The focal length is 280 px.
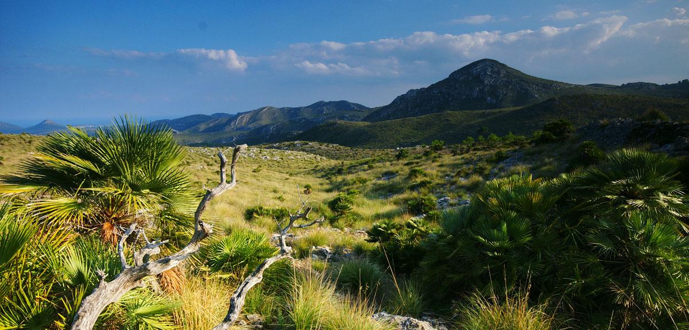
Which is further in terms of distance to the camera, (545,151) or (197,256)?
(545,151)

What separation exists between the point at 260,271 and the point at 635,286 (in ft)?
12.0

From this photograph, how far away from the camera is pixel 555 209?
12.8 feet

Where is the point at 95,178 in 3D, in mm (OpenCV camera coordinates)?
(-3204, 177, 3664)

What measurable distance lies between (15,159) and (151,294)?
102 feet

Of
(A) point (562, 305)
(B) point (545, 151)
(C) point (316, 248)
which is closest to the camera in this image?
(A) point (562, 305)

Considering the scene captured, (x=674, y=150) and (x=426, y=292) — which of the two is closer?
(x=426, y=292)

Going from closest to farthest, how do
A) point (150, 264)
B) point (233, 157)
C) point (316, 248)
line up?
point (150, 264), point (233, 157), point (316, 248)

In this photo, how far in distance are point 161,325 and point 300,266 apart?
2739mm

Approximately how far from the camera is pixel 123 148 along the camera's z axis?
3.71 m

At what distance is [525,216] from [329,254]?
4489 millimetres

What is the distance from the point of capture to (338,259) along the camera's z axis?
6.77 meters

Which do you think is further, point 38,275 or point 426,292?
point 426,292

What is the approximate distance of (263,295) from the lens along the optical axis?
13.0 feet

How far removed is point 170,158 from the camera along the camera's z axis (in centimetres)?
411

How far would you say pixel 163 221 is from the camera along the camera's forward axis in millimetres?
3936

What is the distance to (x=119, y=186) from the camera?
363 centimetres

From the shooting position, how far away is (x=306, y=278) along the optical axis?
4.65m

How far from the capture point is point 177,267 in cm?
400

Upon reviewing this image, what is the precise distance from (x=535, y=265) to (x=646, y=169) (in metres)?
1.73

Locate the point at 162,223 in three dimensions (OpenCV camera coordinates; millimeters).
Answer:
(-2534, 817, 3969)

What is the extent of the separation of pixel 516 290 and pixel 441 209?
24.6ft

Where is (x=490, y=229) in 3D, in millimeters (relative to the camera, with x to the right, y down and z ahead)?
(1886, 833, 3688)
